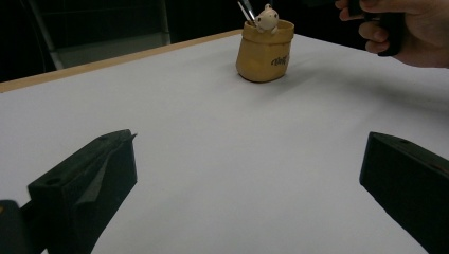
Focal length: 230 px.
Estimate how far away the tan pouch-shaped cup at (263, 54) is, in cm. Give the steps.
Actual span ~ 7.3 cm
Opposite edges: (258, 82), (268, 31)
Span in the image = sqrt((268 - 258)**2 + (82 - 31)**2) = 52 px
Depth = focal length * actual span / span in the image = 230 * 7.3 / 52 = 32.3 cm
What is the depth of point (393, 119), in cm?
28.6
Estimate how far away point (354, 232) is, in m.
0.165
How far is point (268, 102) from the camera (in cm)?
31.2
